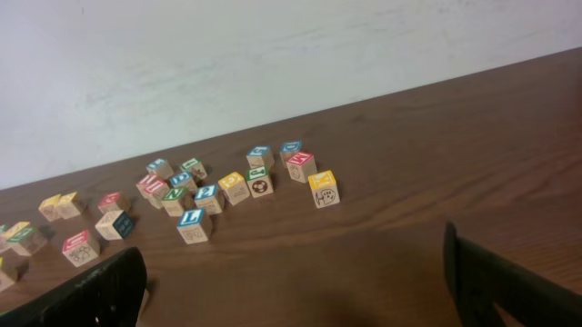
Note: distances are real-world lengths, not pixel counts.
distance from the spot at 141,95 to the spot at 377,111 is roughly 0.470 m
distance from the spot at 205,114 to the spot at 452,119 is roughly 0.462 m
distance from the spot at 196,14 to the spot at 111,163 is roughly 0.391 m
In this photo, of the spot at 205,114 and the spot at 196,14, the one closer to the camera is the spot at 196,14.
